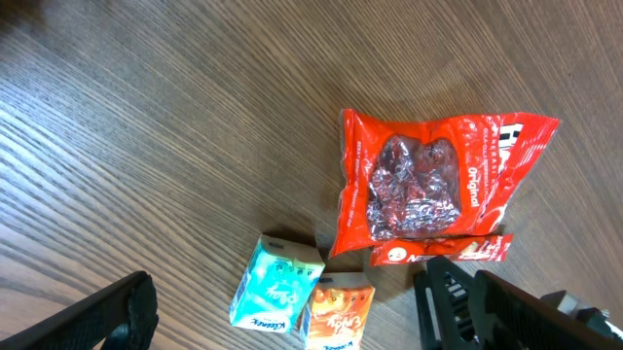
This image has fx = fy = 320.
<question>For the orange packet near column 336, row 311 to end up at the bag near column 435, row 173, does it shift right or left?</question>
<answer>Right</answer>
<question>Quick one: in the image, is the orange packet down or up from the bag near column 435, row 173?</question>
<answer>Down</answer>
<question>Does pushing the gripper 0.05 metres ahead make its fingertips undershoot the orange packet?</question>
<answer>Yep</answer>
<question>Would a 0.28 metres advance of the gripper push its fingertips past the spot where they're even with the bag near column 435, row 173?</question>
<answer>Yep</answer>
